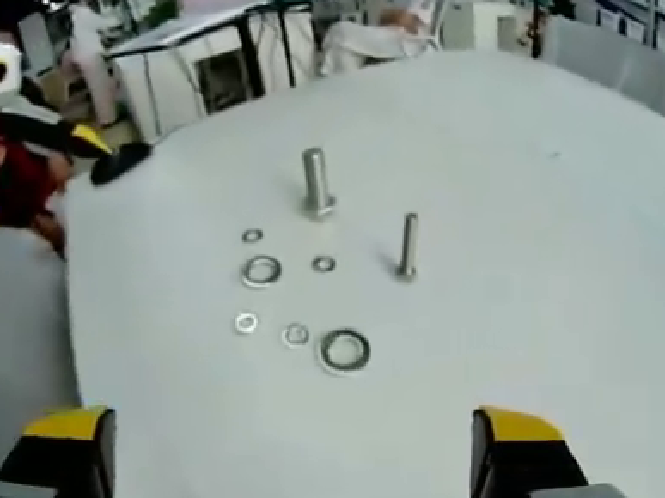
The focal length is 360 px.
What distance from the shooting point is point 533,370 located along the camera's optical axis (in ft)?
0.69

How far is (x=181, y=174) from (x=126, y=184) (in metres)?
0.09

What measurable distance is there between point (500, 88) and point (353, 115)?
0.35m

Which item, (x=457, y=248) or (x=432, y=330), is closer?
(x=432, y=330)

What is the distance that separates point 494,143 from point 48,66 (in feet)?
16.47

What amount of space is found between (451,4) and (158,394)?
3674 mm

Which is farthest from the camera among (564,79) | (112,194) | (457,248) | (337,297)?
(564,79)

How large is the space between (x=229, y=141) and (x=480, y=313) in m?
0.42

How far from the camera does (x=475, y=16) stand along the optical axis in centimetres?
264.9

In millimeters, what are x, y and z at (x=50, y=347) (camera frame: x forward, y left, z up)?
(245, 247, -90)

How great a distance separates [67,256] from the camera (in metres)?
0.33

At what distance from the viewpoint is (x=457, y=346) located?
9.16 inches

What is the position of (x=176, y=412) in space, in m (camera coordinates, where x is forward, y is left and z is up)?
(0.204, 0.098, -0.108)

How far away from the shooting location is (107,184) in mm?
452

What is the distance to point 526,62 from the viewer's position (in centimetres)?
82.5

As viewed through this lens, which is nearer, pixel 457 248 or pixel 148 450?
pixel 148 450

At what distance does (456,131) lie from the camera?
0.48 m

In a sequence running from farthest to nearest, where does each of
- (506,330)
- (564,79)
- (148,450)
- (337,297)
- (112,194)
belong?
(564,79)
(112,194)
(337,297)
(506,330)
(148,450)

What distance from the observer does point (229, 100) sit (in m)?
2.63

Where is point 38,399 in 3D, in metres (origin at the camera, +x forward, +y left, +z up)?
(0.201, 0.228, -0.122)

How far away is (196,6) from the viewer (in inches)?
27.96

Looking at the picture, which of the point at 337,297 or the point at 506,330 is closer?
the point at 506,330

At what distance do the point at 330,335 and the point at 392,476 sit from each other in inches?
4.17
